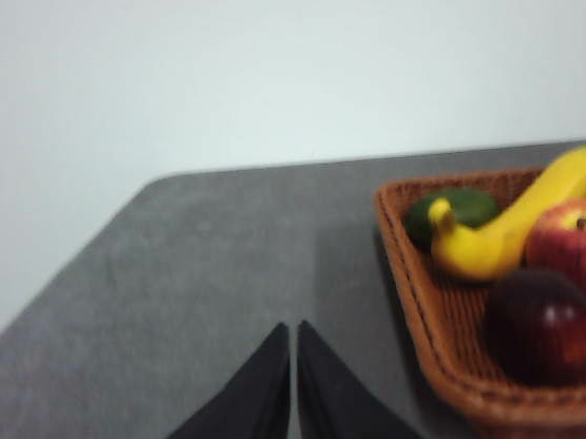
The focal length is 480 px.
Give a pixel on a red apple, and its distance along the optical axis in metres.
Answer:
(579,246), 0.309 metres

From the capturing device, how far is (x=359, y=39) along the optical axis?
2.213 feet

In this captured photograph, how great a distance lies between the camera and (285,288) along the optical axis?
1.394 feet

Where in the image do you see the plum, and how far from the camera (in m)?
(543,326), 0.260 m

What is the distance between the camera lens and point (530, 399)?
0.209 meters

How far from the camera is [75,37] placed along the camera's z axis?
0.679 metres

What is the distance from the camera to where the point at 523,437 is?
234 millimetres

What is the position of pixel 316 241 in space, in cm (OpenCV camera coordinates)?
(2.5, 2.3, 50.5)

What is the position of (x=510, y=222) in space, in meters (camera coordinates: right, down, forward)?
(0.172, 0.002, 0.379)

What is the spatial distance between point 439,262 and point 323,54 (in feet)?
1.405

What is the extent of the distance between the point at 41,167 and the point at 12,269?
20.5 cm

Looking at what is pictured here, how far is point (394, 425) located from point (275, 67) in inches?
26.23

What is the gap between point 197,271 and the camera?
470 millimetres

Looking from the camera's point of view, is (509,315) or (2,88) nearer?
(509,315)

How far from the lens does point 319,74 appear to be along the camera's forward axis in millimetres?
696

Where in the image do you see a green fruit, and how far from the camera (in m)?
(470, 206), 0.411 m

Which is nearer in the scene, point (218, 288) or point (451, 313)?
point (451, 313)

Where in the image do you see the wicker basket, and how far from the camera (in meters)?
[446, 358], 0.235 meters

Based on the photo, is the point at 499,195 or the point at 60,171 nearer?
the point at 499,195

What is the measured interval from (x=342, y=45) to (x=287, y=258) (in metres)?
0.356

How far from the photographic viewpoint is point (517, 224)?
0.373 meters
